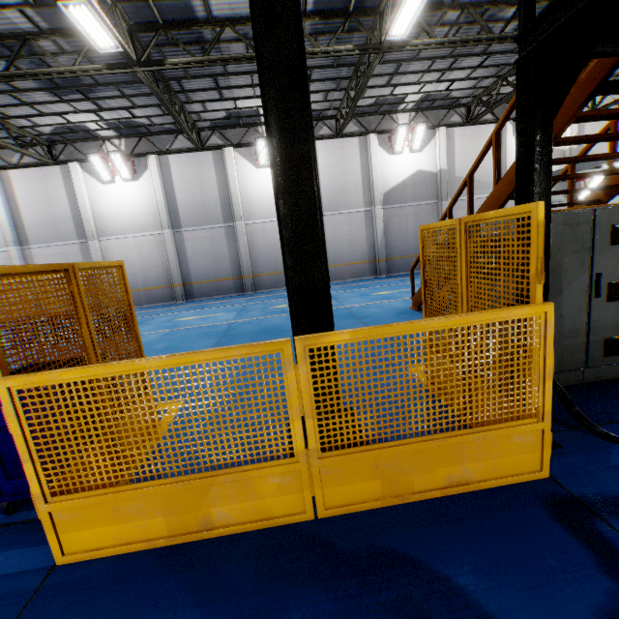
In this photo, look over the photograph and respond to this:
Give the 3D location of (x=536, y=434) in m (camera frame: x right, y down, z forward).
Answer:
(1.87, 1.03, 2.55)

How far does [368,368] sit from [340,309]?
5.43m

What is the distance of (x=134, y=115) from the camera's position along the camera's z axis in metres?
14.4

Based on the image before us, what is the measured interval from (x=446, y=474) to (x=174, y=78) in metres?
15.2

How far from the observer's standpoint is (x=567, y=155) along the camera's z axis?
18.4 m

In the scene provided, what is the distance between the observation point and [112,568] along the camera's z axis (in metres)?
2.27

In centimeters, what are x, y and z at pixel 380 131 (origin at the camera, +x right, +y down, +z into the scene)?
(399, -1002, 1738)

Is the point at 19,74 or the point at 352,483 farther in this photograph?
the point at 19,74

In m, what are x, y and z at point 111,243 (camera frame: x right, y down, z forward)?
(-10.96, -3.67, 17.16)

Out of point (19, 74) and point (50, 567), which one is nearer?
point (50, 567)

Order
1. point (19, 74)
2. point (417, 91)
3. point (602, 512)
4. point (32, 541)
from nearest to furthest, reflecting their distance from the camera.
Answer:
point (602, 512) → point (32, 541) → point (19, 74) → point (417, 91)

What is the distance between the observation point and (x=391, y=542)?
7.25ft

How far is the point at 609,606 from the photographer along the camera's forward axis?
5.57 ft

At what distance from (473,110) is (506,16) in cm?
692

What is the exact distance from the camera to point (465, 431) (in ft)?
8.16

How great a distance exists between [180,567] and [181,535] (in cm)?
22

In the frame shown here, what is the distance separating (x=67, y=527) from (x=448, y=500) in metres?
2.94

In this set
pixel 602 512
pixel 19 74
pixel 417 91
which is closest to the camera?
pixel 602 512

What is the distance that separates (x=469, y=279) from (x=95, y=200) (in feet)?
64.6

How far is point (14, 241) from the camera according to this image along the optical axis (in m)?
16.5

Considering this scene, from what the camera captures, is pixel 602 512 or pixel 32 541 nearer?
pixel 602 512

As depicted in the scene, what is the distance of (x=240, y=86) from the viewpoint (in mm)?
13000

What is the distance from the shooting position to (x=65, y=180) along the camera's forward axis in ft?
53.8
